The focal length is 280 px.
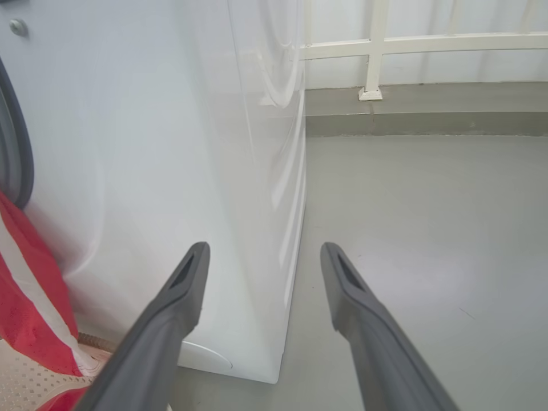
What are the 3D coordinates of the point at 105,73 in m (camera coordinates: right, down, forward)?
(-0.075, -0.059, 0.118)

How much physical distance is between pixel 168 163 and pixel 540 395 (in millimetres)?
528

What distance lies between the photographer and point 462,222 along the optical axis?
616mm

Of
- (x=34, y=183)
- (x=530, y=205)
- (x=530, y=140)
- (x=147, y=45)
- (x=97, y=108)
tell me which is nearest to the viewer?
(x=147, y=45)

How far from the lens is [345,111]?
920mm

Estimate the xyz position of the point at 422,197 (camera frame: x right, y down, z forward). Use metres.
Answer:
(0.353, -0.019, 0.688)

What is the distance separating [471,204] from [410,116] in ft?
1.183

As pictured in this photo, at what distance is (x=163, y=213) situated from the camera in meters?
0.171

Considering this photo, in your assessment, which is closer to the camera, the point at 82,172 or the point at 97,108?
the point at 97,108

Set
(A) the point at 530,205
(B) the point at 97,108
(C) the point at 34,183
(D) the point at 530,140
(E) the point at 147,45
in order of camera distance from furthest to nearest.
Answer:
(D) the point at 530,140
(A) the point at 530,205
(C) the point at 34,183
(B) the point at 97,108
(E) the point at 147,45

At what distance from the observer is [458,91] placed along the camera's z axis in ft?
3.191

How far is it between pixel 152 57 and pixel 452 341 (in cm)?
51.9

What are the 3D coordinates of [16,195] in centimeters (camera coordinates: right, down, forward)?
(-21.7, -0.8, 21.6)

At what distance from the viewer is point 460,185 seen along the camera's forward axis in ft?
2.323

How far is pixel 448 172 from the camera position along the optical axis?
753 millimetres

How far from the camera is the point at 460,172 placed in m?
0.752

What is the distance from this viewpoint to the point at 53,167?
188 mm

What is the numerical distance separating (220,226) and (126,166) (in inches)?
2.51

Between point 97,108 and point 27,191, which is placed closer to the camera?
point 97,108

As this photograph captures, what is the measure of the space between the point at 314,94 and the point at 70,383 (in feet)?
3.458

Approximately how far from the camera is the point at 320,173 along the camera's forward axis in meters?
0.793

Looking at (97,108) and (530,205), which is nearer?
(97,108)

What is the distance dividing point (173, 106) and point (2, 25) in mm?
106
